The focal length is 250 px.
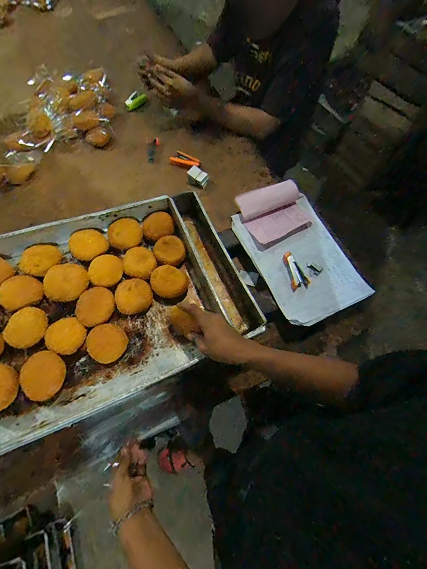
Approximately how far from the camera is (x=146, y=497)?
424 millimetres

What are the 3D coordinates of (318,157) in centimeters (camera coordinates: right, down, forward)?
(34.2, -41.3, 82.6)

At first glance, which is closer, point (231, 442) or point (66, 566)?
point (231, 442)

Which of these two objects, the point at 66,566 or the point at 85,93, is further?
the point at 66,566

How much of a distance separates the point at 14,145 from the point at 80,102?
0.252m

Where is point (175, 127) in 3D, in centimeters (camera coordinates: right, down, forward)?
(-12.4, -50.7, 81.6)

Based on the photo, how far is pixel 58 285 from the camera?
519 mm

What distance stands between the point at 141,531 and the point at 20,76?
1.490m

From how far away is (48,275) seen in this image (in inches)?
20.47

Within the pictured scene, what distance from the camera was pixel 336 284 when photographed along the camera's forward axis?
0.602 meters

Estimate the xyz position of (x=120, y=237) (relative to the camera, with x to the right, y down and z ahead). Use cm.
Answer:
(-21.8, -11.1, 59.5)

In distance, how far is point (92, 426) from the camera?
1.787 feet

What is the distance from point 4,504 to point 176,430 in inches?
14.53

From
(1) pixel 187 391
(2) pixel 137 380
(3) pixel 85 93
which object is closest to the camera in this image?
(2) pixel 137 380

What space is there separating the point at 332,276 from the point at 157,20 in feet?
4.132

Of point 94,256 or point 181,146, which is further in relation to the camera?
point 181,146

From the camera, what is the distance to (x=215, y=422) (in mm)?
529

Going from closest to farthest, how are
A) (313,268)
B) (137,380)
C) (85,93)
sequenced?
(137,380) → (313,268) → (85,93)

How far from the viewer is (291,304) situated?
57.8 centimetres

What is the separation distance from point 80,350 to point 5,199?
0.602 metres

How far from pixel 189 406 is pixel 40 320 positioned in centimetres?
34.9

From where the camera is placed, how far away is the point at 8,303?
0.517 meters

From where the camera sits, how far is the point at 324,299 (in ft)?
1.925
